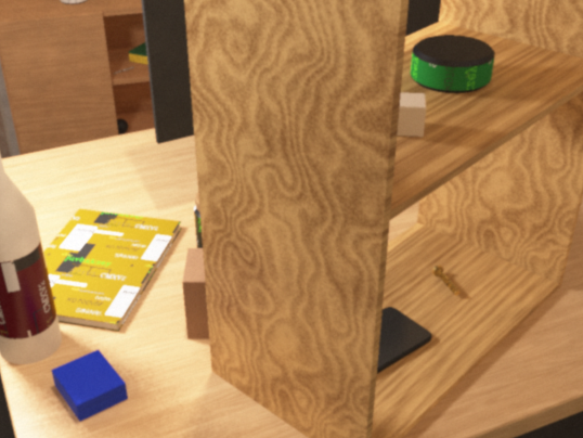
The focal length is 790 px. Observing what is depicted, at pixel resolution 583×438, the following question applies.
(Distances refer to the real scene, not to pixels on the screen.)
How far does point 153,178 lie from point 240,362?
0.522 meters

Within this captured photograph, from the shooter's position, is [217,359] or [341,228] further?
[217,359]

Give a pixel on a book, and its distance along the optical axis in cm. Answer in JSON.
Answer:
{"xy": [105, 265], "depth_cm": 108.3}

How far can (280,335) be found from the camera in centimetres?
79.9

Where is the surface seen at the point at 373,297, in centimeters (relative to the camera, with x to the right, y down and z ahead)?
(7.0, 6.7, 68.0)

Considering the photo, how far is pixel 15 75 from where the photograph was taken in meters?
2.004

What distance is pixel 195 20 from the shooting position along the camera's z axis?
0.691 meters

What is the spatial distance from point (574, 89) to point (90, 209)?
731 mm

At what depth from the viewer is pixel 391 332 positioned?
3.151 ft

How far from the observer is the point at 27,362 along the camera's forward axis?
933 mm

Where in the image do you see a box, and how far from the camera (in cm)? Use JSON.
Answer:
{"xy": [89, 385], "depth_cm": 86.8}

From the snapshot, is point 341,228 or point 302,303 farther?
point 302,303

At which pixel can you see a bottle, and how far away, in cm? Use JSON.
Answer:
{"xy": [8, 254], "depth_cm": 85.0}

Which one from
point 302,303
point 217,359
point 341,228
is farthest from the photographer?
point 217,359

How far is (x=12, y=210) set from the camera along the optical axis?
2.754ft

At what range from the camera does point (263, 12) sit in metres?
0.631

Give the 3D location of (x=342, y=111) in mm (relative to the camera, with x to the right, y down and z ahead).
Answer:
(40, -83, 616)

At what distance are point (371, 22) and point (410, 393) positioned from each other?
18.46 inches

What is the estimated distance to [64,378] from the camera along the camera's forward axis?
877 mm

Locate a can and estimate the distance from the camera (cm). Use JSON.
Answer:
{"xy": [452, 63], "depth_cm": 81.3}

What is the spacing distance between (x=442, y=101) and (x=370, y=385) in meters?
0.297
